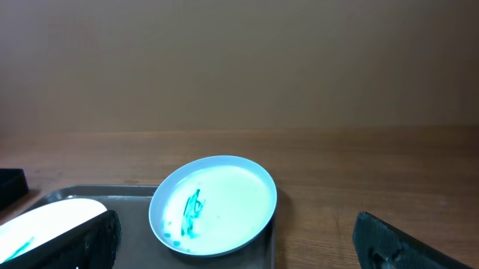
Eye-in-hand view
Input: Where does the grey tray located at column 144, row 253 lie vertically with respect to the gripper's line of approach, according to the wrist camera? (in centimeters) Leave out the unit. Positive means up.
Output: -19.5
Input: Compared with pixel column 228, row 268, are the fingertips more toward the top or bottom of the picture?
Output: top
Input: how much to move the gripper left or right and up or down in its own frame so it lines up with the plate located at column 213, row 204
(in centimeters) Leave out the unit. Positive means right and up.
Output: [-3.6, -17.3]
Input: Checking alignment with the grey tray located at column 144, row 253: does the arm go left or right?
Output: left
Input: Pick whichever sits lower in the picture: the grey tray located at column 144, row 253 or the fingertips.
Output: the grey tray located at column 144, row 253
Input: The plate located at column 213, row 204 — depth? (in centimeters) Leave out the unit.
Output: 35.9
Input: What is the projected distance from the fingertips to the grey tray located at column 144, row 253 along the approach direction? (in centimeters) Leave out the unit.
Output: 14.2
